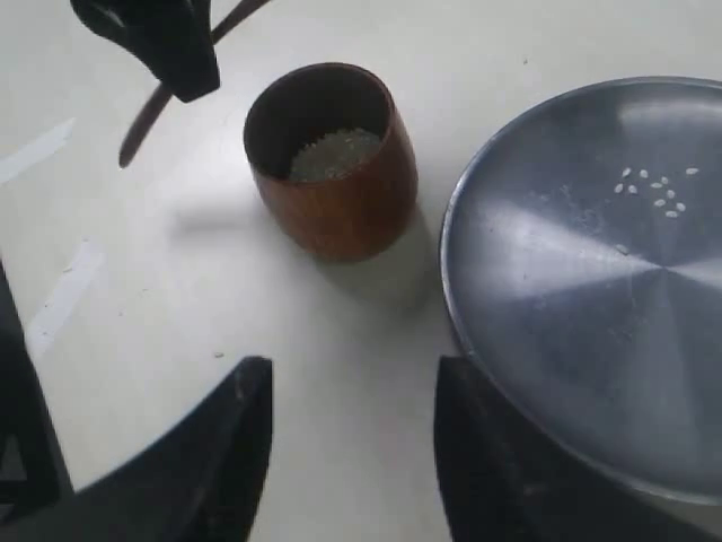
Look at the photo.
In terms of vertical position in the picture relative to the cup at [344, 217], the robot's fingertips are further down.
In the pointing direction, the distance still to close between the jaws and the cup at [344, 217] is 0.123 m.
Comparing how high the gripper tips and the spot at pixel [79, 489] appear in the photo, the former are higher.
